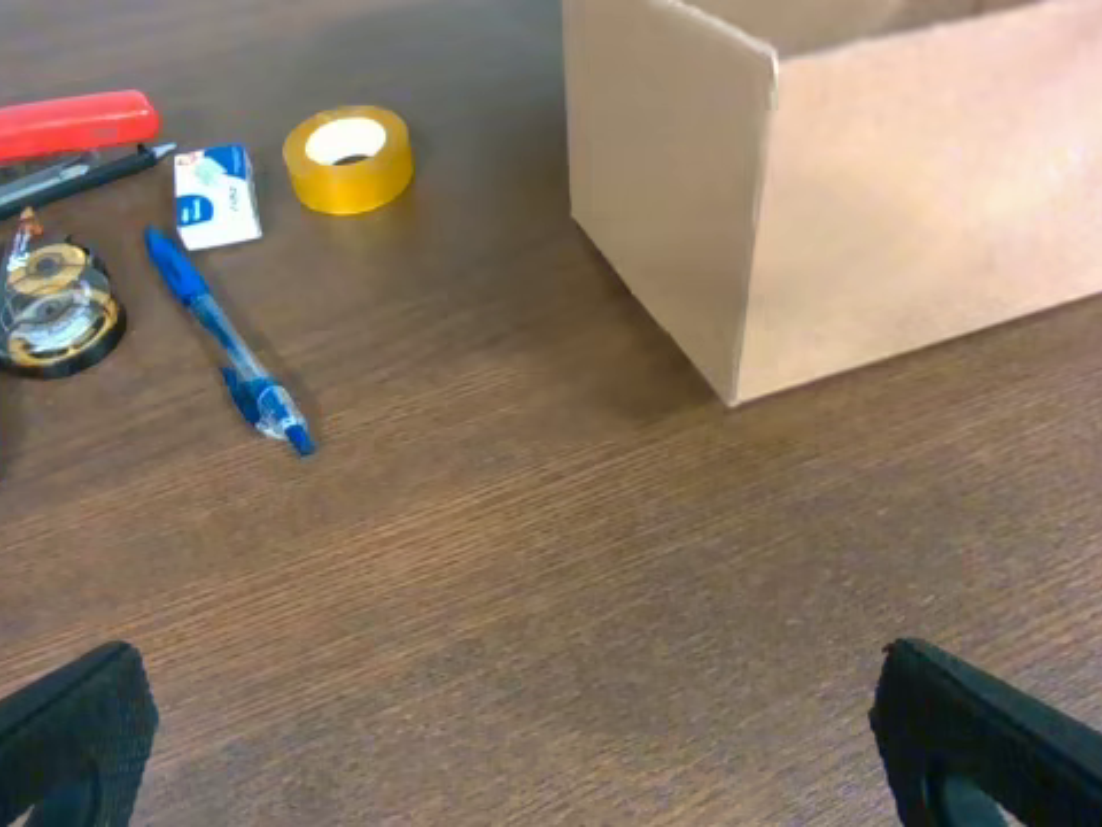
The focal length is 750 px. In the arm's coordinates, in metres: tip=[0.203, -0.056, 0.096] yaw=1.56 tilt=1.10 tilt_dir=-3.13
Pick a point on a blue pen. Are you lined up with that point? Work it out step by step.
Blue pen: at (262, 400)
Going straight down, the gripper lands at: (536, 819)
Gap right in the image ≈ -0.092 m
Gap up in the image ≈ 0.125 m
Image right, in the arm's axes = (cos(yaw), sin(yaw)) = (cos(1.56), sin(1.56)) = (0.011, 1.000)
Image up, in the arm's axes = (-sin(yaw), cos(yaw)) = (-1.000, 0.011)
Move = gap right × image right + gap up × image up = -0.092 × (0.011, 1.000) + 0.125 × (-1.000, 0.011) = (-0.126, -0.091) m
Target = tip + move = (0.203, -0.056) + (-0.126, -0.091) = (0.077, -0.147) m
Distance to move = √((-0.126)² + (-0.091)²) = 0.155 m
Lined up (within 0.02 m)? 0.155 ≥ 0.02, so no
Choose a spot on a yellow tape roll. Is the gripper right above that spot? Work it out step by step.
Yellow tape roll: at (350, 157)
Going straight down, the gripper lands at: (536, 819)
Gap right in the image ≈ -0.079 m
Gap up in the image ≈ 0.250 m
Image right, in the arm's axes = (cos(yaw), sin(yaw)) = (cos(1.56), sin(1.56)) = (0.011, 1.000)
Image up, in the arm's axes = (-sin(yaw), cos(yaw)) = (-1.000, 0.011)
Move = gap right × image right + gap up × image up = -0.079 × (0.011, 1.000) + 0.250 × (-1.000, 0.011) = (-0.251, -0.076) m
Target = tip + move = (0.203, -0.056) + (-0.251, -0.076) = (-0.048, -0.132) m
Distance to move = √((-0.251)² + (-0.076)²) = 0.262 m
Lined up (within 0.02 m)? 0.262 ≥ 0.02, so no
